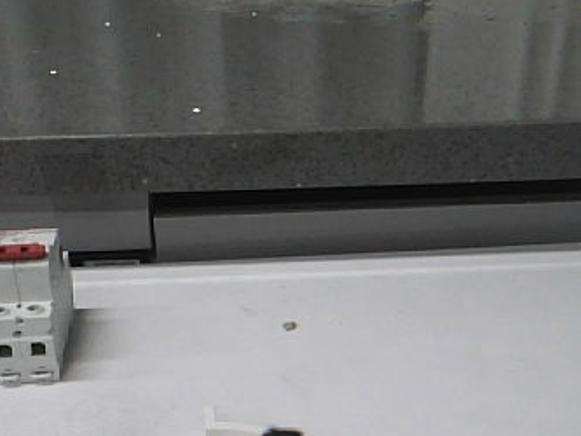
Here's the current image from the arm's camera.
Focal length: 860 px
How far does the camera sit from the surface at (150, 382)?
~18.2 inches.
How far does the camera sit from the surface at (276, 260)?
~23.6 inches.
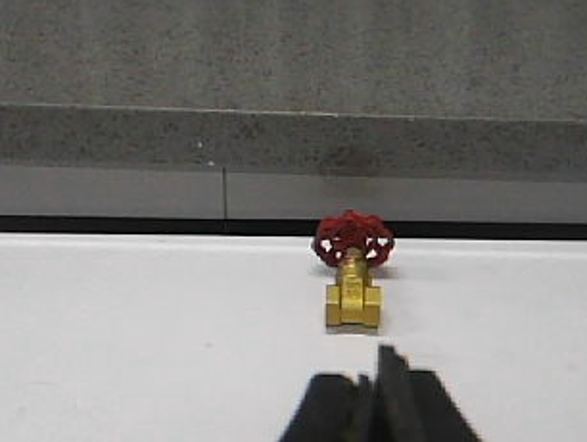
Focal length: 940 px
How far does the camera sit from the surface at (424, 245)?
~25.6 inches.
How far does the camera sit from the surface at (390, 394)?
~4.6 inches.
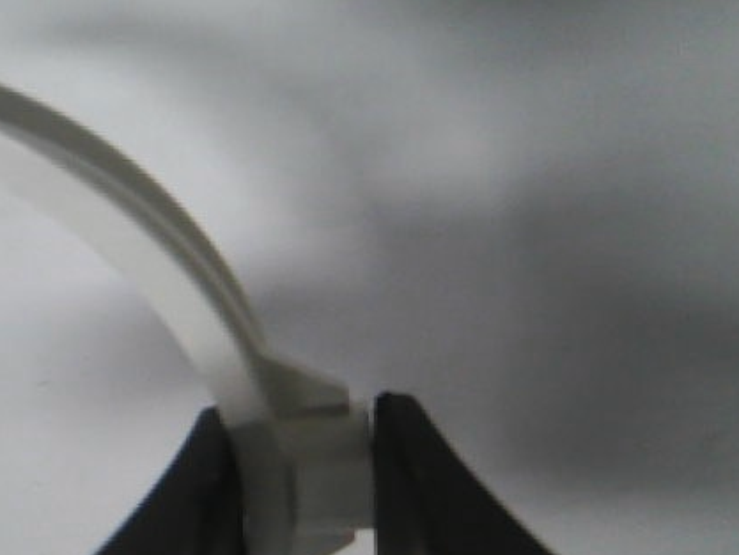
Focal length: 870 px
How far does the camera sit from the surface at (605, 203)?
~6.6 inches.
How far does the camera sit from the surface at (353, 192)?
~6.6 inches.
